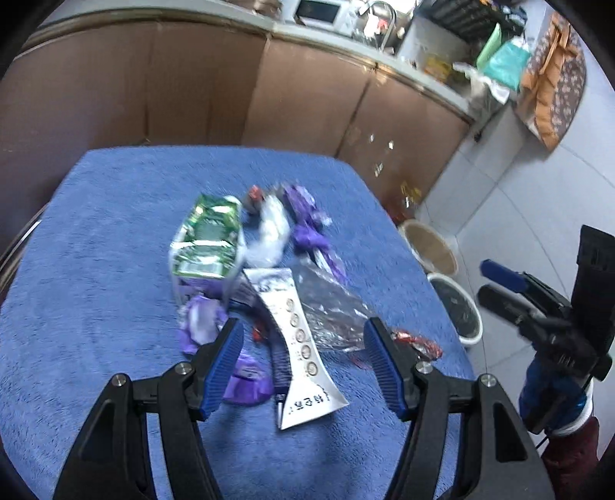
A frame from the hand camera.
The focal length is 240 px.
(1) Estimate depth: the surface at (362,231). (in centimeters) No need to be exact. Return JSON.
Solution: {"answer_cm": 36}
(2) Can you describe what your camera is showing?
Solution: A pair of black gripper fingers with blue tips reaches over a blue surface scattered with wrappers and packaging, with another gripper at the right and a kitchen-like counter and cabinets behind.
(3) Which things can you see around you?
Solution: I can see a blue-covered surface with assorted wrappers and packages on it, black grippers with blue tips, two bins on the floor, brown cabinets, a counter with a faucet, and bags by a tiled wall.
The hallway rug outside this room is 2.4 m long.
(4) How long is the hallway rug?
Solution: The hallway rug is 2.4 m long.
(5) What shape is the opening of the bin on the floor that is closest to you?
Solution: Round or oval
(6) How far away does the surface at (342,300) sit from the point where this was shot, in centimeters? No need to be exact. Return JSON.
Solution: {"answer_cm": 21}
